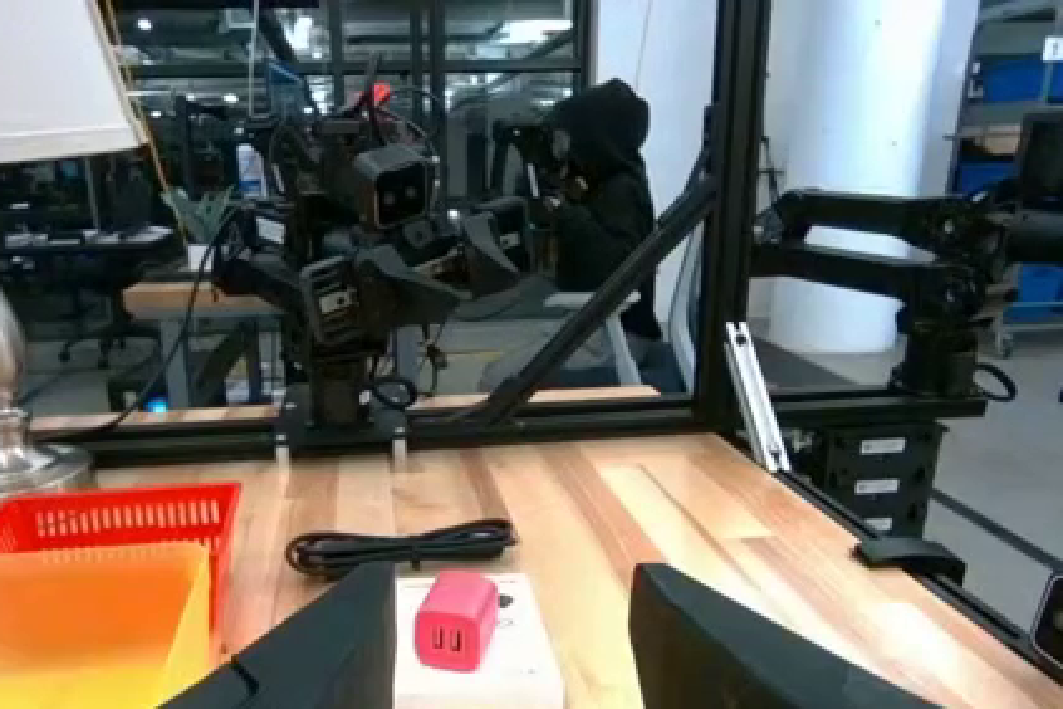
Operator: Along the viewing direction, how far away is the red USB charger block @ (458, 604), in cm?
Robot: 39.2 centimetres
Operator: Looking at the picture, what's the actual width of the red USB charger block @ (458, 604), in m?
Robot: 0.037 metres
